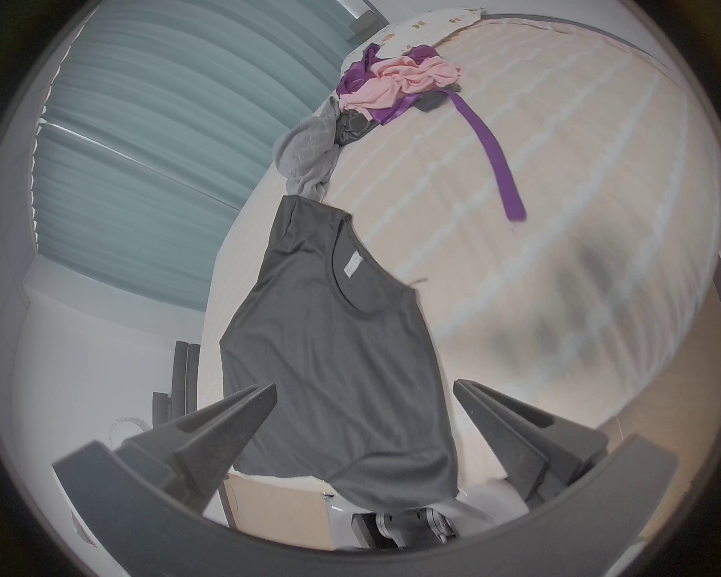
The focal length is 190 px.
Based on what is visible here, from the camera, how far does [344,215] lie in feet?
0.946

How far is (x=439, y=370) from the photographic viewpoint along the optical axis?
0.151m

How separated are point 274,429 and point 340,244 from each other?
12.76 inches

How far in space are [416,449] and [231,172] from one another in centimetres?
182.0

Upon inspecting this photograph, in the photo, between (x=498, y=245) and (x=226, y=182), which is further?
(x=226, y=182)

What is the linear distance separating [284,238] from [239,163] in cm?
140.4

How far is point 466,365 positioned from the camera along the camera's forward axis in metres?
0.139

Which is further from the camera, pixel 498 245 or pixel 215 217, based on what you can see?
pixel 215 217

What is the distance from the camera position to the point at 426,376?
0.152m

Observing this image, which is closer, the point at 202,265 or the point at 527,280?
the point at 527,280

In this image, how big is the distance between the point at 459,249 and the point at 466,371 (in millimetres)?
108

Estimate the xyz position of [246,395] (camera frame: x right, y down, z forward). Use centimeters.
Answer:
(-4.9, 4.7, 7.1)

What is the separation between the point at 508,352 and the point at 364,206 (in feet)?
0.846

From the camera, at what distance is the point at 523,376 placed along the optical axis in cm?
10.9

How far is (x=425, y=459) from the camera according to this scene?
124 mm

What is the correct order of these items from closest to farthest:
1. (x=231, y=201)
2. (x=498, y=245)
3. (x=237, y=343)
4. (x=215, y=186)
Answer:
(x=498, y=245) → (x=237, y=343) → (x=215, y=186) → (x=231, y=201)

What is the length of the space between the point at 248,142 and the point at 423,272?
5.366 feet

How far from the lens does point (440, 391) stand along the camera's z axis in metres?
0.142

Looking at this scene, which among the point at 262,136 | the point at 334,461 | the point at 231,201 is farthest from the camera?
the point at 231,201

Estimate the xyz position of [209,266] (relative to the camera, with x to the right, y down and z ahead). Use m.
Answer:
(-1.606, -0.240, 1.751)

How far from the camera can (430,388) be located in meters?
0.146

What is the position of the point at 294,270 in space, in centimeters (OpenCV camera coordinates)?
(-12.0, -3.3, 34.2)

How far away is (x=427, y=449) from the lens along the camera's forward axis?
127 millimetres
